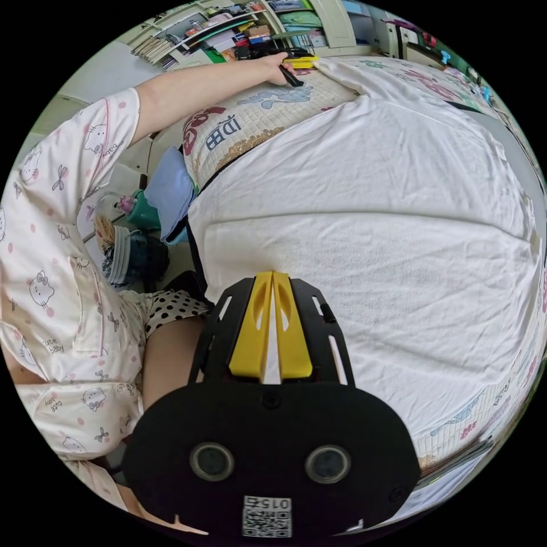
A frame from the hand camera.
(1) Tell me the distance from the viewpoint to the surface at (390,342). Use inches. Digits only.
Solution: 4.4
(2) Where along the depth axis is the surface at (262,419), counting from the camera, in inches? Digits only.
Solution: 1.6
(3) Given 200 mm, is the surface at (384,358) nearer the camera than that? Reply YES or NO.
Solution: YES
